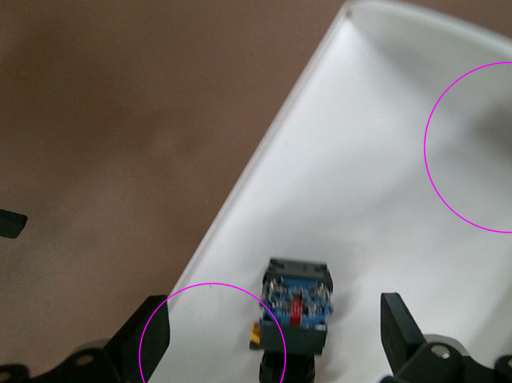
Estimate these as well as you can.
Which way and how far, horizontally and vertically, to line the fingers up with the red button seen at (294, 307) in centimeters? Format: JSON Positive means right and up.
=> {"right_cm": 0.9, "up_cm": -3.5}
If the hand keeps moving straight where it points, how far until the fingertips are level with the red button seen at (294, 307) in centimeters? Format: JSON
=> {"estimate_cm": 6.1}
